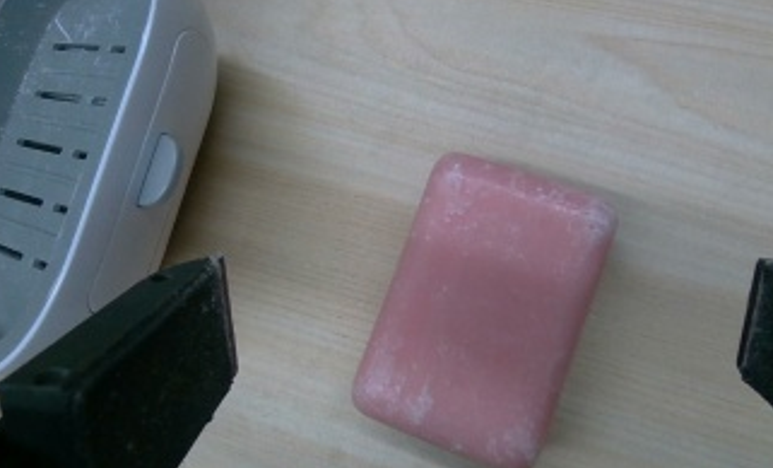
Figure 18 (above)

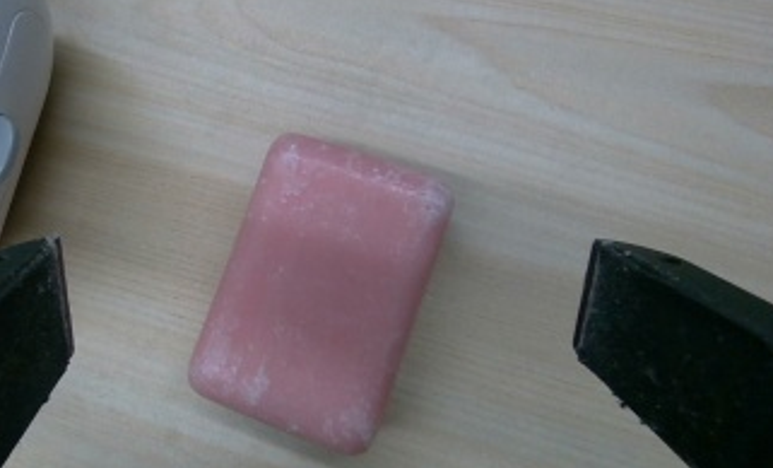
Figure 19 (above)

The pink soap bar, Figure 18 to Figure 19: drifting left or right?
left
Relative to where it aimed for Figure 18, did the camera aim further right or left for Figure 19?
right
